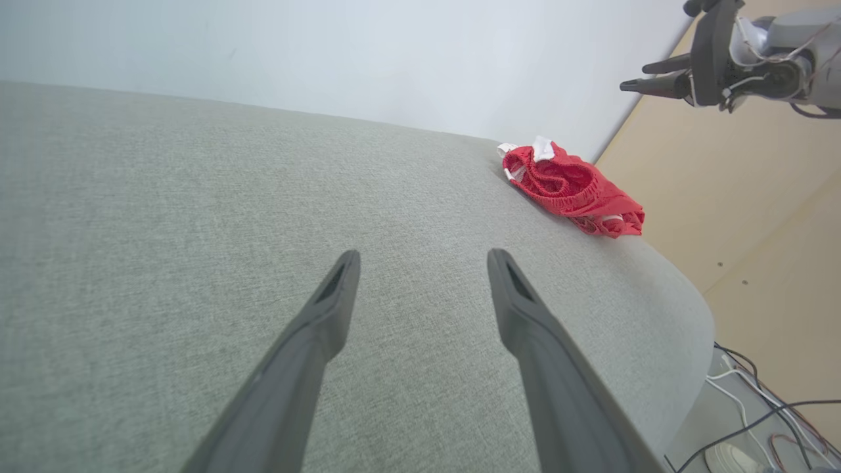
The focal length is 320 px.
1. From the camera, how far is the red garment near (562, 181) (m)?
It's 0.362 metres away.
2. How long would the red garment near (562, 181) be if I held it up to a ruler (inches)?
Best guess, 7.7 inches.
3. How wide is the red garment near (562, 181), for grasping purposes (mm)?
Around 63 millimetres, I'd say.
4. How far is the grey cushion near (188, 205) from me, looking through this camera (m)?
I'd say 0.175 metres.
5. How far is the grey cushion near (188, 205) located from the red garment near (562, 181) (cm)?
Just about 35.2 centimetres.
